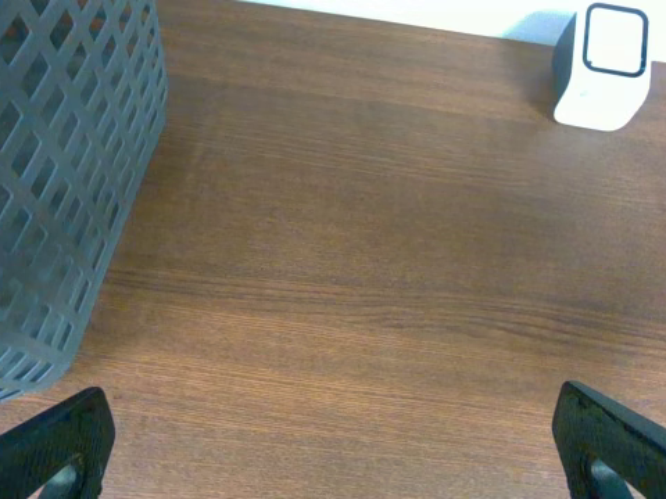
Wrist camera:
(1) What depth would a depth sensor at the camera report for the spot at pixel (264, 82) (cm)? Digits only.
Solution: 53.7
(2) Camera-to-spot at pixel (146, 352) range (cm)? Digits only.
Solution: 38.8
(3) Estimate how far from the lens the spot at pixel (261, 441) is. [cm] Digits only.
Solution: 36.5
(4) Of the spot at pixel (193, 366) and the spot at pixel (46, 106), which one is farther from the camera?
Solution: spot at pixel (193, 366)
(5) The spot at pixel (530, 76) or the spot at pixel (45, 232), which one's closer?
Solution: spot at pixel (45, 232)
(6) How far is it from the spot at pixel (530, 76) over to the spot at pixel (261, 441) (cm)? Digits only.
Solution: 53.7
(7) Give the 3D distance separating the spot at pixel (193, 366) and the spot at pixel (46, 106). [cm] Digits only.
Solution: 22.9
